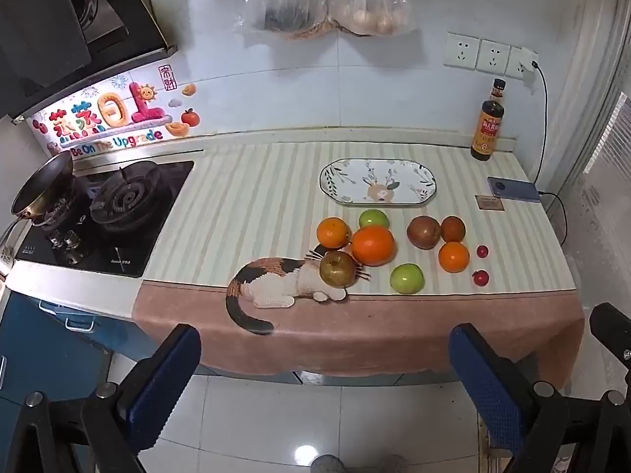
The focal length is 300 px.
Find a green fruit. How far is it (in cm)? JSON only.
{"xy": [407, 279], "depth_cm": 51.0}
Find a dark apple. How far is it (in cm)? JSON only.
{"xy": [336, 267], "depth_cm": 52.0}
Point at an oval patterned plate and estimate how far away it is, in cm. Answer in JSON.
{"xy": [350, 181], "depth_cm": 71.8}
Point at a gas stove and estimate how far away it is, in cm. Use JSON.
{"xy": [107, 230], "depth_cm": 67.9}
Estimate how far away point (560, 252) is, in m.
0.561
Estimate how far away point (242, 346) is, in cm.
54.7
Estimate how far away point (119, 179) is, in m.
0.750
